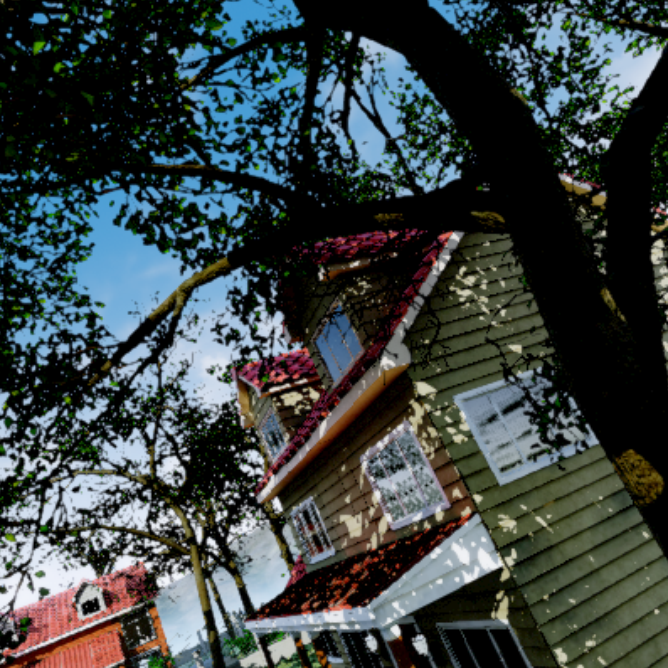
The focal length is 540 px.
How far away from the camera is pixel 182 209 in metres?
9.74

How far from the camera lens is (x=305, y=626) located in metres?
8.55

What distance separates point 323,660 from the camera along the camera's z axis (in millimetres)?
8658

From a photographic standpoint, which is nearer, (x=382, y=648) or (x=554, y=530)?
(x=554, y=530)

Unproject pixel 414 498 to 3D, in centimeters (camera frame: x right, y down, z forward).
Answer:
(127, 269, 865)

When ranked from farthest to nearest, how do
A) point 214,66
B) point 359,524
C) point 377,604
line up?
point 359,524 → point 214,66 → point 377,604

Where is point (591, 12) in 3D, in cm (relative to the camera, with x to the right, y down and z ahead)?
(688, -862, 1647)

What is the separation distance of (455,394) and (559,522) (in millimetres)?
2230

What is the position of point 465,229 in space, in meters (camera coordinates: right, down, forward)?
(0.83, -0.65, 3.68)

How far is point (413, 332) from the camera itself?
8.44 metres

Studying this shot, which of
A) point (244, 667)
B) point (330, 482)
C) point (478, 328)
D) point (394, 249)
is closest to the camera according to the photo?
point (478, 328)

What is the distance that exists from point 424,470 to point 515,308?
316 centimetres

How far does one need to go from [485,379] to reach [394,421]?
4.93 ft

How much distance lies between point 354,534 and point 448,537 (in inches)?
167

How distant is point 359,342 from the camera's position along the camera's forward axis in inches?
354

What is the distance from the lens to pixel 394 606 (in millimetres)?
6299

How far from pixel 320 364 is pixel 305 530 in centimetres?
535

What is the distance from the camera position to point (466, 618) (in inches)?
315

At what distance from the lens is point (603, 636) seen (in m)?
6.96

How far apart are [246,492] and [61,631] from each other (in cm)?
1711

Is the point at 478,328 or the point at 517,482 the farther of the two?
the point at 478,328

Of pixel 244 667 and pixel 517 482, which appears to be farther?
pixel 244 667

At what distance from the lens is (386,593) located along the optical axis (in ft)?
20.7
